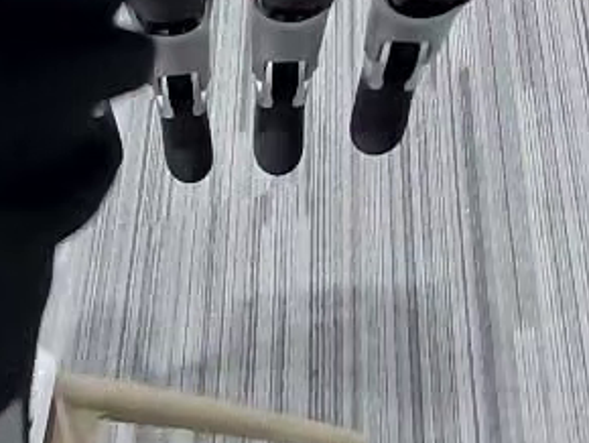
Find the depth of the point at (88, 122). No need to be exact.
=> 6 centimetres
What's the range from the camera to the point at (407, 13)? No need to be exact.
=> 15 centimetres
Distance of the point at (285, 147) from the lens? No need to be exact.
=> 20 centimetres
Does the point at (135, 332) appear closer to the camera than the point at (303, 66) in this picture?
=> no
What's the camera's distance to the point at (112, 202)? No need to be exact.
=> 89 centimetres
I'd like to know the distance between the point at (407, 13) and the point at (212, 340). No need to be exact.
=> 63 centimetres
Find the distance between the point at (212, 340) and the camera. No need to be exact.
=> 73 centimetres
